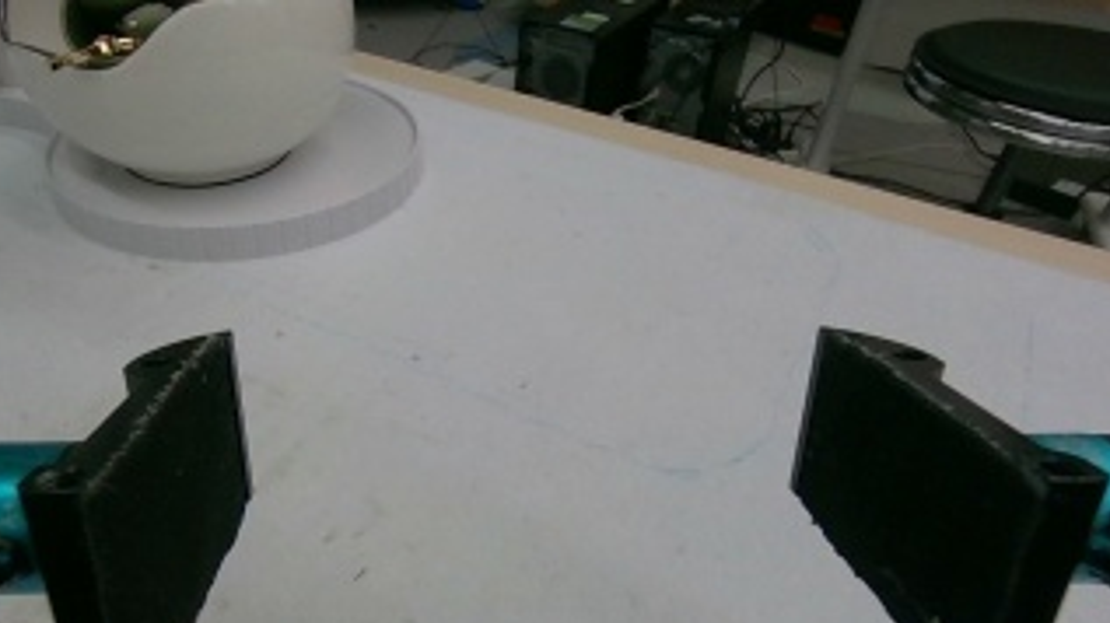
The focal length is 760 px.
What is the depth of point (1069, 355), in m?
0.270
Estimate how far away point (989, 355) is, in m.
0.268
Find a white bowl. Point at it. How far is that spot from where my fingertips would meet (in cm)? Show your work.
Where the fingertips would meet: at (520, 477), depth ~ 11.2 cm
White bowl: at (222, 92), depth ~ 27.1 cm
Forward = object depth - fingertip depth = 27.1 - 11.2 = 15.9 cm
Right of the fingertips ~ -9.4 cm
Down from the fingertips ~ -12.6 cm
Straight-line distance = sqrt(forward**2 + right**2 + down**2) = sqrt(15.9**2 + (-9.4)**2 + (-12.6)**2) = 22.4 cm
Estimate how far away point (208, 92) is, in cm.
26.9
